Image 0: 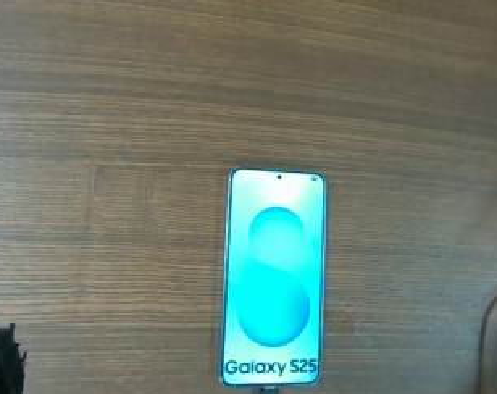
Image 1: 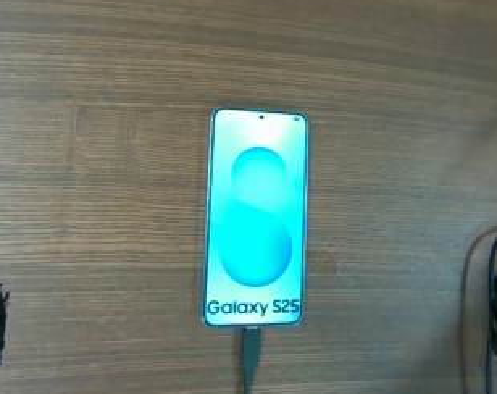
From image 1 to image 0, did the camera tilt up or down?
up
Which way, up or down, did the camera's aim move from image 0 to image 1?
down
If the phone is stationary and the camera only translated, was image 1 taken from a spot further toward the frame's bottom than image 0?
yes
